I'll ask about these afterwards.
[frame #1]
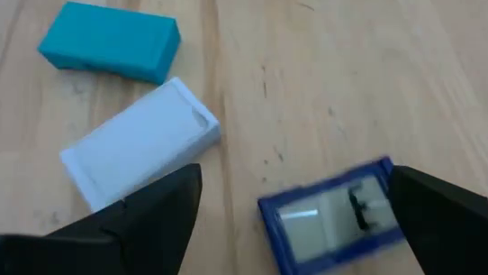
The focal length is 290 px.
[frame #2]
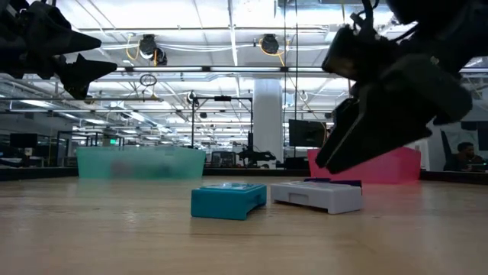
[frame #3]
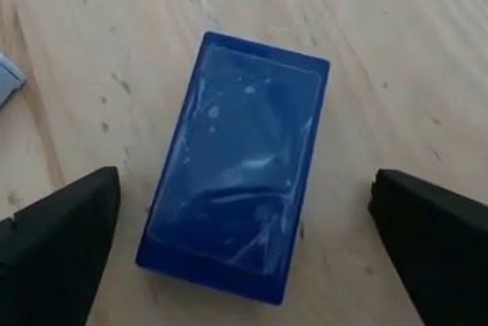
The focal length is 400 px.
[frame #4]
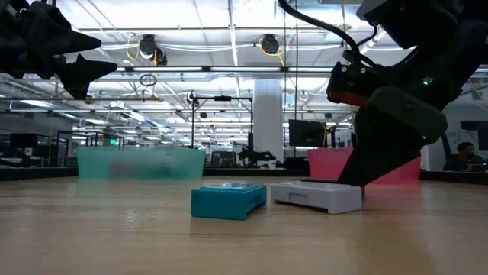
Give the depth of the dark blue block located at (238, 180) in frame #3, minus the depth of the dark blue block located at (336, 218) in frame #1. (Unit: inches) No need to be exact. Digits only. -1
